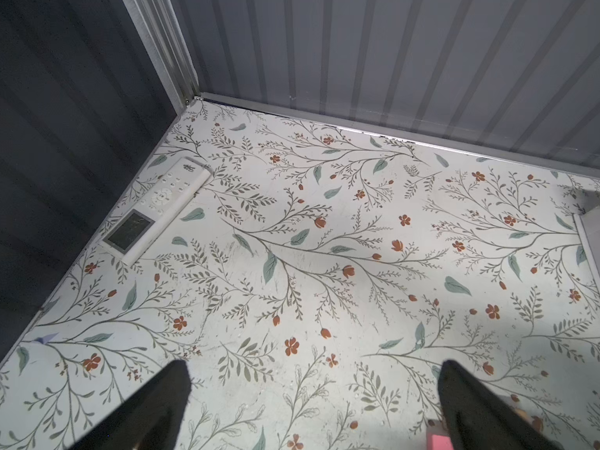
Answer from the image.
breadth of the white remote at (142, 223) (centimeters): 5.3
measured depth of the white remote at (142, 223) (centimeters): 33.5
